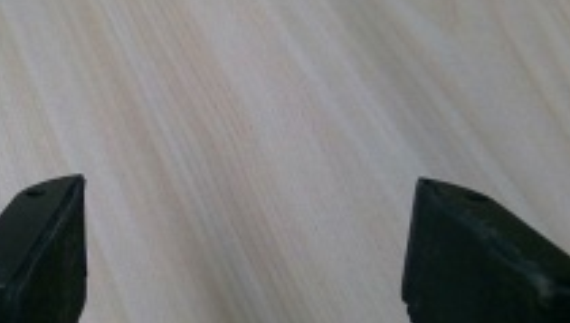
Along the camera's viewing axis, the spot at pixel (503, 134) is 8 inches out.
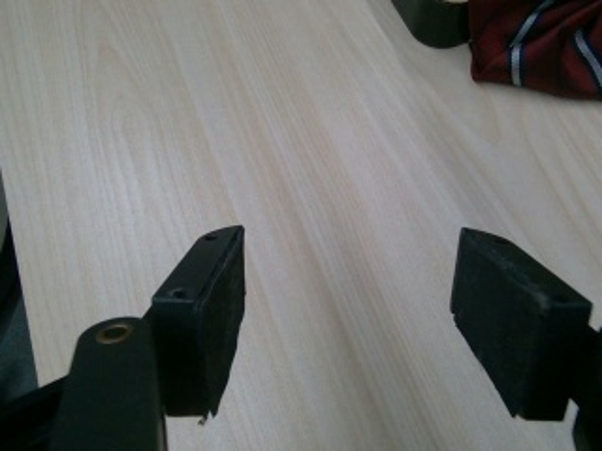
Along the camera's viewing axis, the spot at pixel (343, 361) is 7 inches out.
